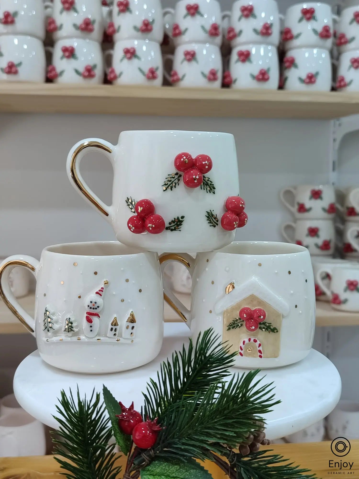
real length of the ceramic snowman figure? It's 45 mm long.
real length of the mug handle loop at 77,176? It's 72 mm long.
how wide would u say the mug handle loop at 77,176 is 39 mm wide.
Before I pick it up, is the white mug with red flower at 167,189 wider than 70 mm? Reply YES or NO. YES
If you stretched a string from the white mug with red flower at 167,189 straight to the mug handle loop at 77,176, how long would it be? ~86 mm
